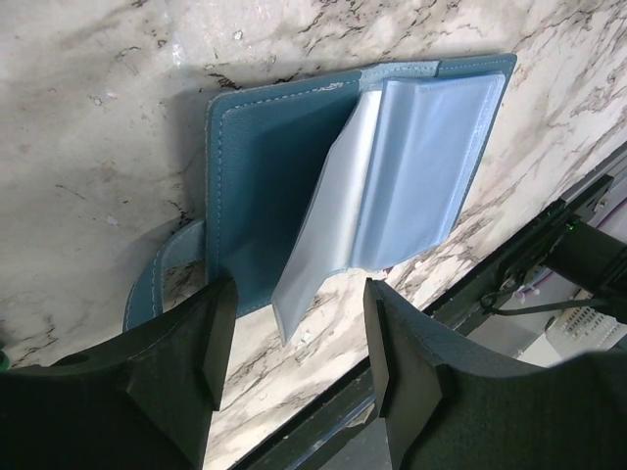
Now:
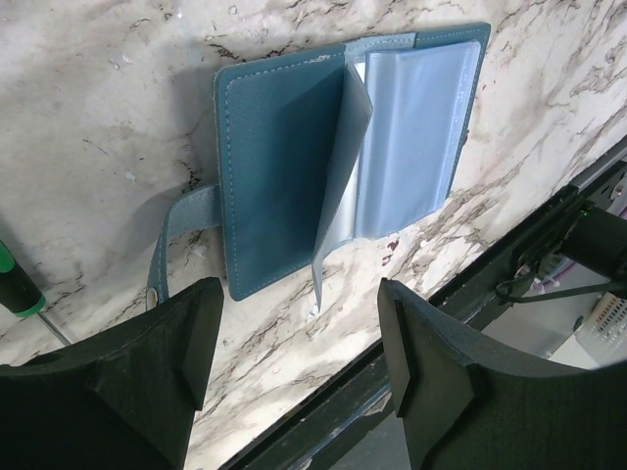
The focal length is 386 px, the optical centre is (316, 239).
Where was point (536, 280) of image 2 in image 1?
[518, 289]
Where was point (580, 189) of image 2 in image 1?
[567, 203]
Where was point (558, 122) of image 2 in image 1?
[557, 142]
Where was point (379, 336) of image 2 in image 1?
[367, 354]
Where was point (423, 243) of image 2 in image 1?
[418, 264]
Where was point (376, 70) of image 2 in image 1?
[392, 100]
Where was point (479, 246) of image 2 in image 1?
[470, 262]
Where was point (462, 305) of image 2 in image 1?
[448, 318]
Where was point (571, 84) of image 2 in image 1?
[573, 105]
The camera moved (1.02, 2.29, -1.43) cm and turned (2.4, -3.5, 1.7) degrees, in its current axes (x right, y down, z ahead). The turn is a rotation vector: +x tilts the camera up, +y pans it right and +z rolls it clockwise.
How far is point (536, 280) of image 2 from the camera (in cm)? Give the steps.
Same point in image 1: (518, 289)
Lens distortion: small
Without the rotation = (518, 289) rotated by (-2.4, 3.5, -1.7) degrees = (552, 301)
Shift in y = 301 - 280 = 21 px
Pixels from centre = 301 - 239 = 62 px
Depth = (focal length · move down - pixels from centre · move ahead) / shift = (386 · 2.29 - 62 · (-1.43)) / 21 = (883.94 - (-88.66)) / 21 = 972.6 / 21 = 46.3 cm
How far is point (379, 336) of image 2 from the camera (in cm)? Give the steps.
Same point in image 1: (367, 354)
Lens distortion: small
Without the rotation = (367, 354) rotated by (-2.4, 3.5, -1.7) degrees = (396, 371)
Shift in y = 371 - 336 = 35 px
Pixels from centre = 371 - 239 = 132 px
Depth = (focal length · move down - pixels from centre · move ahead) / shift = (386 · 2.29 - 132 · (-1.43)) / 35 = (883.94 - (-188.76)) / 35 = 1072.7 / 35 = 30.6 cm
